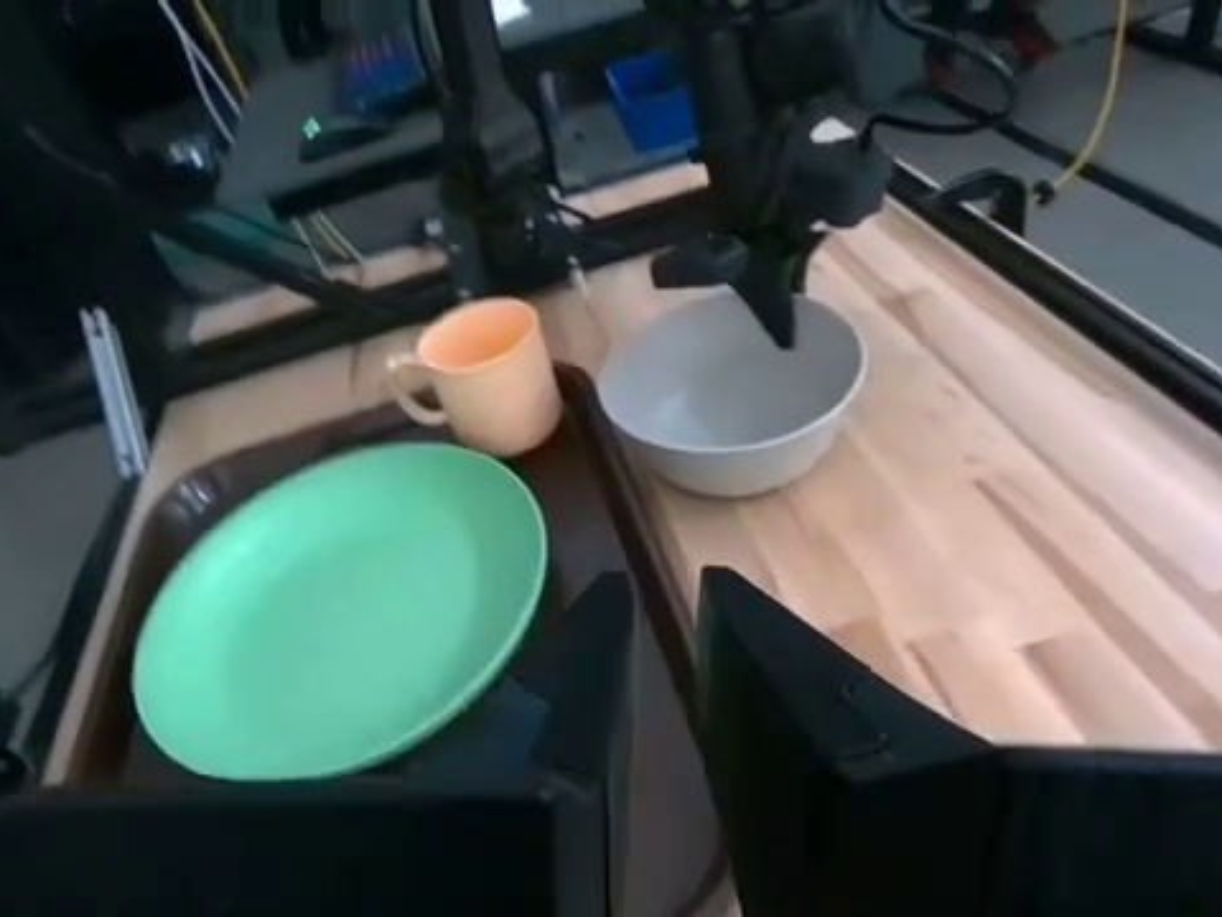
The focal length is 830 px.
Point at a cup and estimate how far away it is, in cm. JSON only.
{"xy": [505, 383], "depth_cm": 56.0}
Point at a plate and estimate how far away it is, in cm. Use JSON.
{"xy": [342, 612], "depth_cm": 52.4}
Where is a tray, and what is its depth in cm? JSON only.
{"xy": [574, 469], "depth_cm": 58.4}
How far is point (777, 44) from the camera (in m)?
0.455
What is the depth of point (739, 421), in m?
0.582
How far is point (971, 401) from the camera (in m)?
0.553
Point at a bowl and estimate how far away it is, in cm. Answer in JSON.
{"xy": [726, 406], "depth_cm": 59.4}
